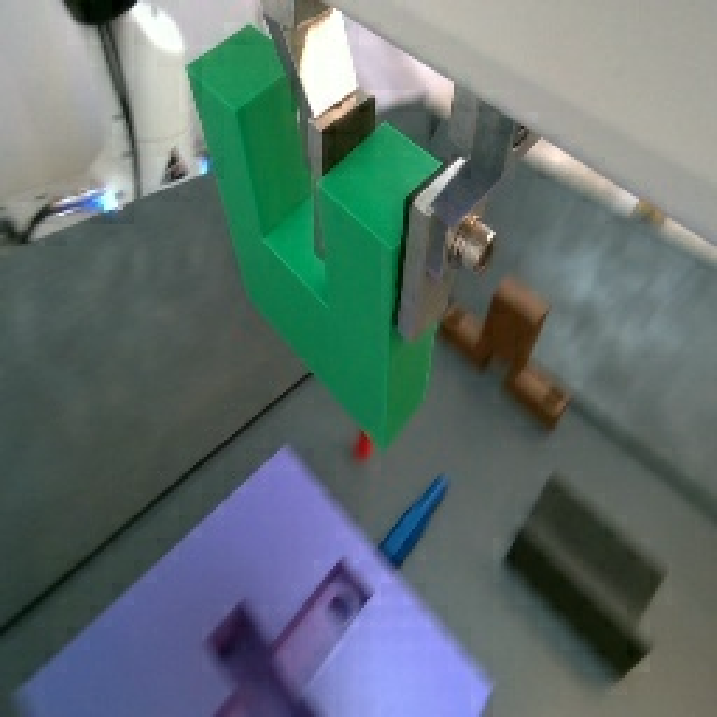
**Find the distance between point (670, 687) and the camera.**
about 38.9 centimetres

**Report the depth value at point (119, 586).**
about 37.9 centimetres

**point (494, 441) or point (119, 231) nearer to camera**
point (119, 231)

